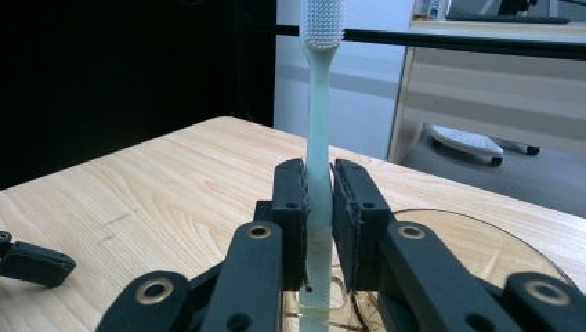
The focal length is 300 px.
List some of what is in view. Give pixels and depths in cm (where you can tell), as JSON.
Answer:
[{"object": "clear amber glass cup", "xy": [484, 234]}, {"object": "pale green toothbrush", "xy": [318, 104], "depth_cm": 9.7}]

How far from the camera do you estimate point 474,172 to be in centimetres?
164.0

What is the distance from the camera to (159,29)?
1.279 m

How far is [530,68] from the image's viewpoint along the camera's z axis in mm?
1103

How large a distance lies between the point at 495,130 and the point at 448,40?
53.1 centimetres

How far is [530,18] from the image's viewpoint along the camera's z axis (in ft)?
4.192

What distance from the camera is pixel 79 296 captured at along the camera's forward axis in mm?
214

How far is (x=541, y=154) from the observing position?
1875 millimetres

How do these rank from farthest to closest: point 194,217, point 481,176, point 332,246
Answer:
point 481,176 → point 194,217 → point 332,246

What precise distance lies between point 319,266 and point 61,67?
4.344ft

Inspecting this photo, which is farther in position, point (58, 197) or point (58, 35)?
point (58, 35)

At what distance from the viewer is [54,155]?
113.0cm

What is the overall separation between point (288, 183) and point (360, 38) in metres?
1.125

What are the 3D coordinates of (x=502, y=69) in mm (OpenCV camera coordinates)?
(811, -370, 1151)

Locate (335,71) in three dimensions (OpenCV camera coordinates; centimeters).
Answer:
(21.3, -47.3, 150.2)

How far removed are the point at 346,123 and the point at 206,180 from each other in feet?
4.254

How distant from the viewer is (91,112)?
1.185 meters

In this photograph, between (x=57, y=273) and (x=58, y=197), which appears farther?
(x=58, y=197)
